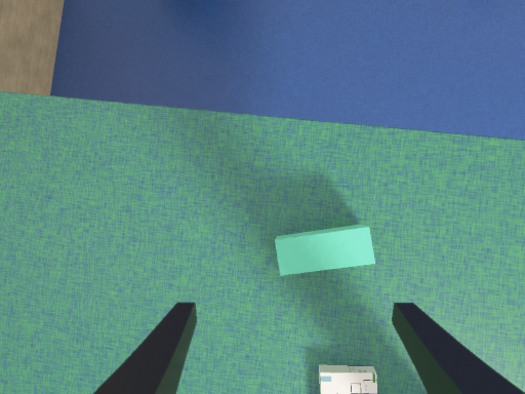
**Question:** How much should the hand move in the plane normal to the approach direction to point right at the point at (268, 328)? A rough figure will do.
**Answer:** Jog 1 cm to the left and 23 cm down.

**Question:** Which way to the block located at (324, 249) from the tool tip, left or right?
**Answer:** right

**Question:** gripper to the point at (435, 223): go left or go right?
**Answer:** For the point at (435, 223), it's right.

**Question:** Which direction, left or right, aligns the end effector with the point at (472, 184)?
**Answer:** Right.

